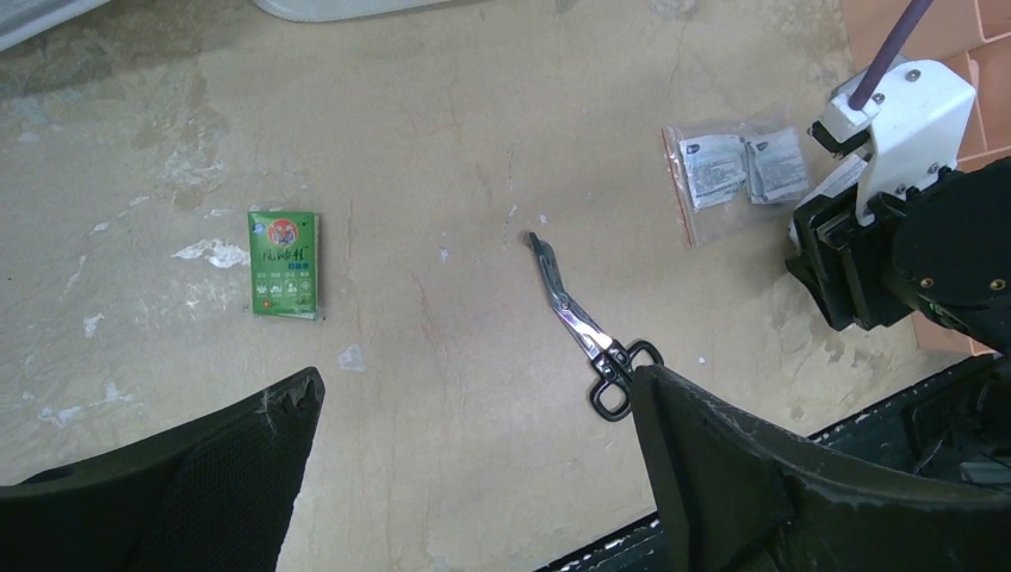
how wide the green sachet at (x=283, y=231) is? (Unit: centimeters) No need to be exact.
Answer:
Approximately 3cm.
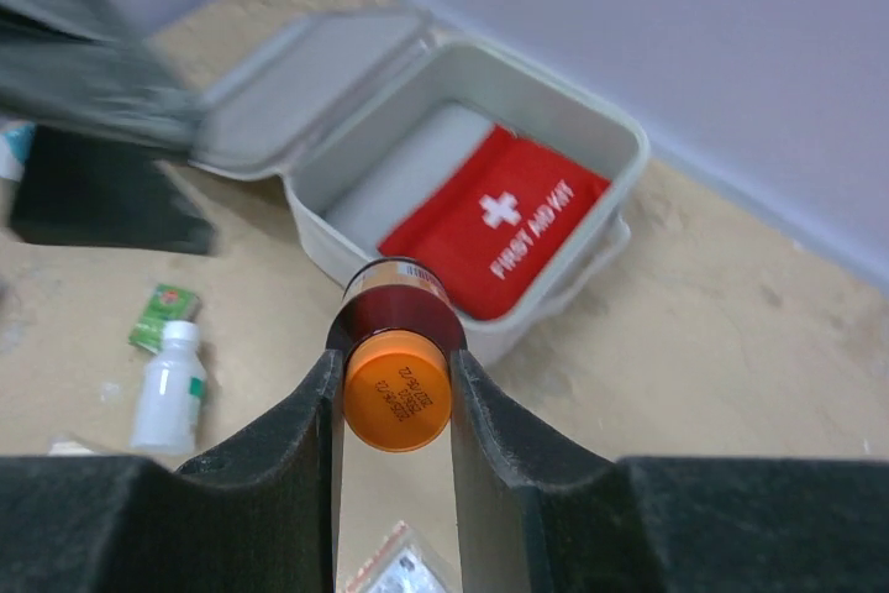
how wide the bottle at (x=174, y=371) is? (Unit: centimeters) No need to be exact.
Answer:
Approximately 4cm.
